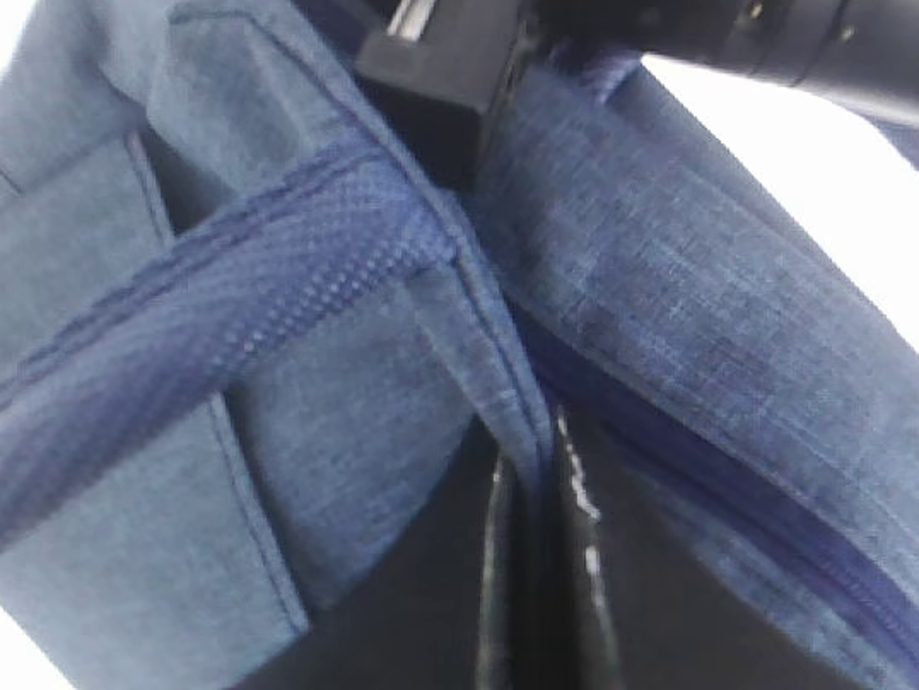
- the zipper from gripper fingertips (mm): 25
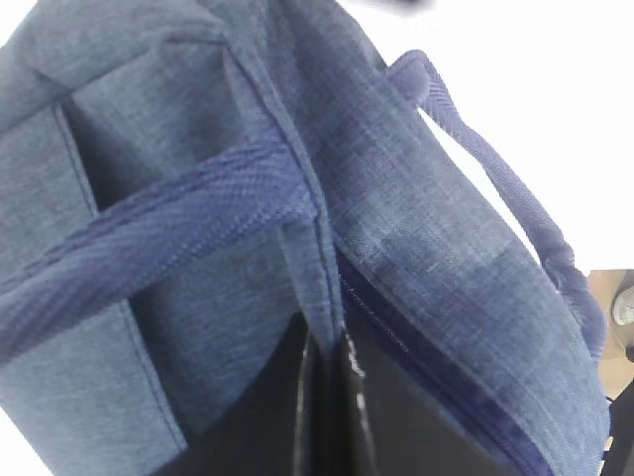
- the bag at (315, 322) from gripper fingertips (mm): 24
